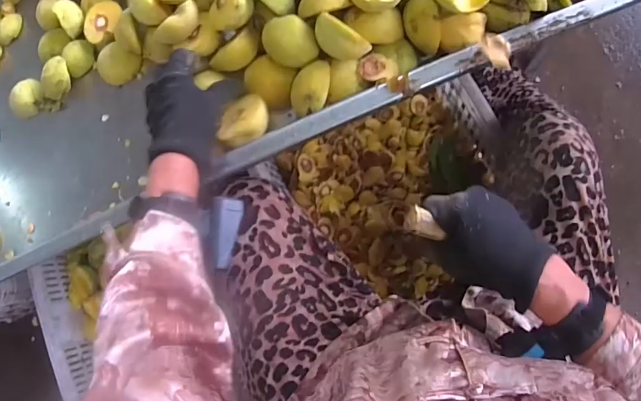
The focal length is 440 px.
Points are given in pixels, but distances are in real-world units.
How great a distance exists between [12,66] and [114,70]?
0.299 meters

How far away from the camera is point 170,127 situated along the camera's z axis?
40.5 cm

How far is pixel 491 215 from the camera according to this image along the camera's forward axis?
1.141 ft

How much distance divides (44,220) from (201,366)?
0.383m

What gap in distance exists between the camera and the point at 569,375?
0.858 ft

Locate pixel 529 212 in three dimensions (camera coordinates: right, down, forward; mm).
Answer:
(242, 14, 466)

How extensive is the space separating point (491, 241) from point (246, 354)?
0.290 metres

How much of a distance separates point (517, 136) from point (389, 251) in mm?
285

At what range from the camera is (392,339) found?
13.70 inches

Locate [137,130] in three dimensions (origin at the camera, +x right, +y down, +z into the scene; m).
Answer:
(-0.232, -0.090, 0.521)

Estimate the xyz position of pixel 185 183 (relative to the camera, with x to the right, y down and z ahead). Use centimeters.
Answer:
(-12.2, -1.6, 38.5)

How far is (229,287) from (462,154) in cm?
44.4

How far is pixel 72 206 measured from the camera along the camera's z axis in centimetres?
53.3

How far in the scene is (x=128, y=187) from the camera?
20.47 inches

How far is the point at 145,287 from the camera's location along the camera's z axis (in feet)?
1.046

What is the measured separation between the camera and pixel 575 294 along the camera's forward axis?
0.309m

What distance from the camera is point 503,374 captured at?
10.14 inches
